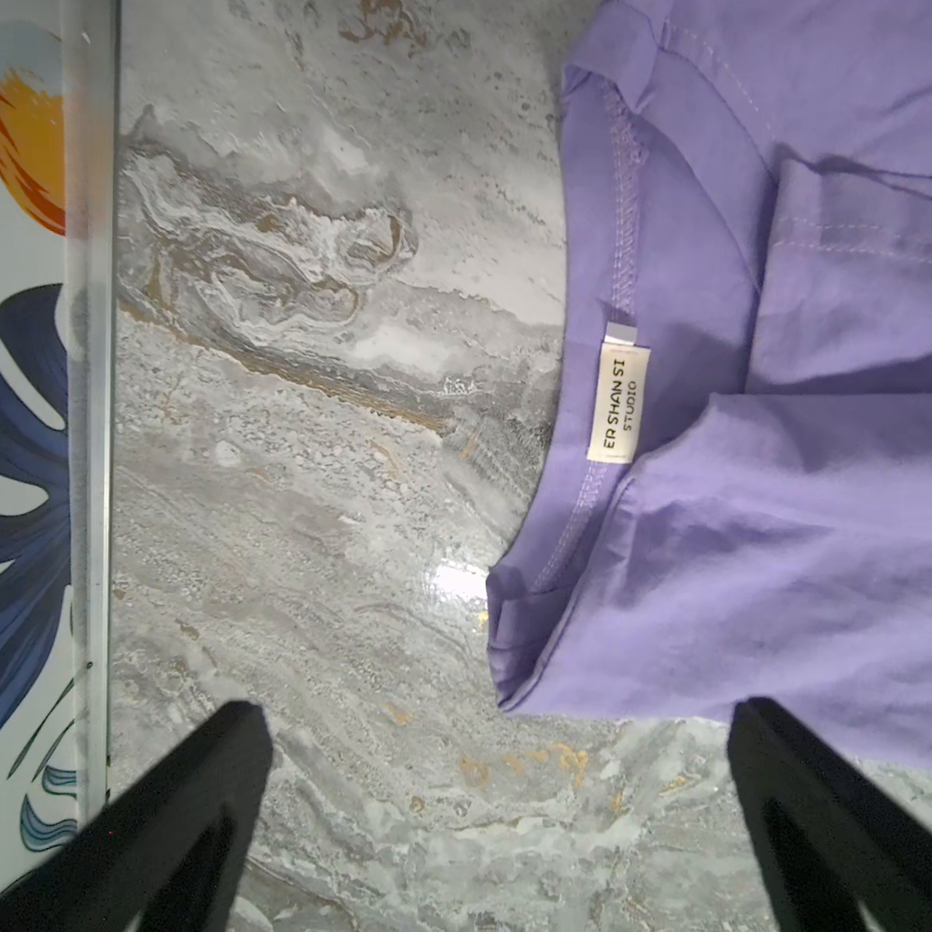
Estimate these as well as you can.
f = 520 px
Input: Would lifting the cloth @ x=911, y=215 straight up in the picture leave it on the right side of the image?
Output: yes
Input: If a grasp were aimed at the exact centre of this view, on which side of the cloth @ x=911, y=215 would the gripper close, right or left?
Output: left
